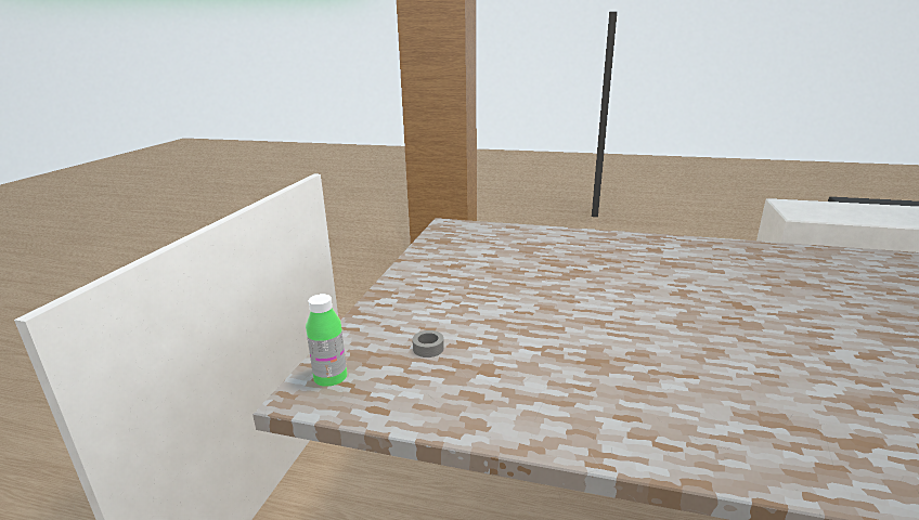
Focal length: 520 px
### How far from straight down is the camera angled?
66°.

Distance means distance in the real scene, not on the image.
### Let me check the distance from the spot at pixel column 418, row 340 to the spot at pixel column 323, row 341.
6.5 in.

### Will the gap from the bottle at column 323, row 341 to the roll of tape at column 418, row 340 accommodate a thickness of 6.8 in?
No.

